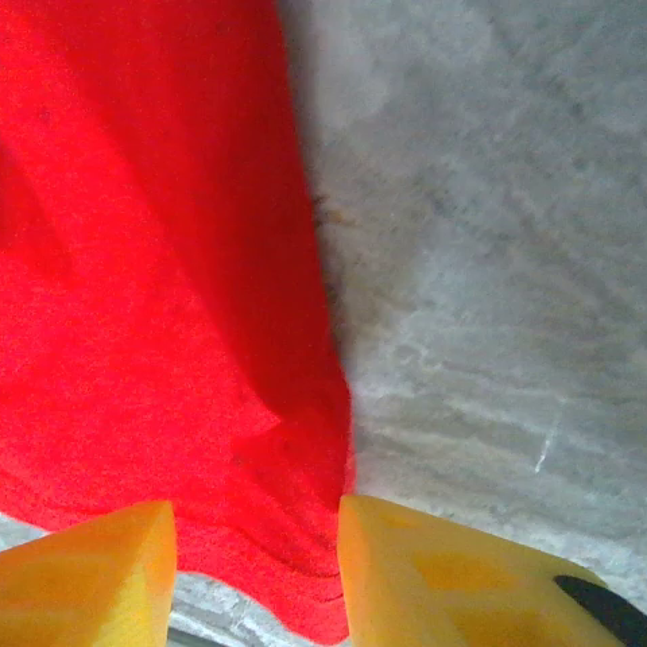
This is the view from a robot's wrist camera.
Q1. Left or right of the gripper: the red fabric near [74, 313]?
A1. left

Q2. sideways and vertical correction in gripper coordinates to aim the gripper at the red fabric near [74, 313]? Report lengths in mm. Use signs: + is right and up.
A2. (-35, 31)

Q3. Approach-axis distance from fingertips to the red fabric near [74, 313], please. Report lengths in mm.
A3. 23

